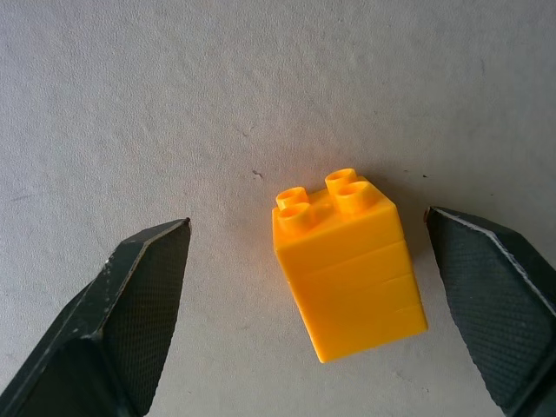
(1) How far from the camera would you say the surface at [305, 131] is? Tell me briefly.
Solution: About 4.0 in from the camera.
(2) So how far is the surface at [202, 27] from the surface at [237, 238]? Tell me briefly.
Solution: Somewhere around 2.5 in.
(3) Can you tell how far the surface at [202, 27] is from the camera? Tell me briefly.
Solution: It's about 3.7 in away.
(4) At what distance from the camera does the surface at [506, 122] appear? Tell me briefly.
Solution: Looks like 4.0 in.
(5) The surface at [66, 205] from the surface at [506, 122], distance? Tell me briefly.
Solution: Close to 5.5 in.
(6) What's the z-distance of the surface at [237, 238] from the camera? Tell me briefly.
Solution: That's 4.4 in.
